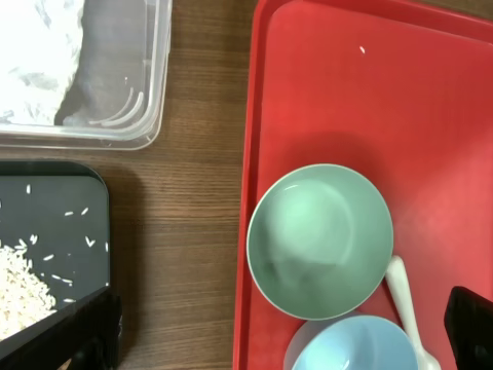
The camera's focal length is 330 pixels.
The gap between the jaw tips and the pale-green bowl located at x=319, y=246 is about 205 mm.
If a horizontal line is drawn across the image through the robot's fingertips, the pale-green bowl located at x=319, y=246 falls above it.
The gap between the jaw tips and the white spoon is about 247 mm.
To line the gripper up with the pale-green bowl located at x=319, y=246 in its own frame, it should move 30 mm to the right and 107 mm down.
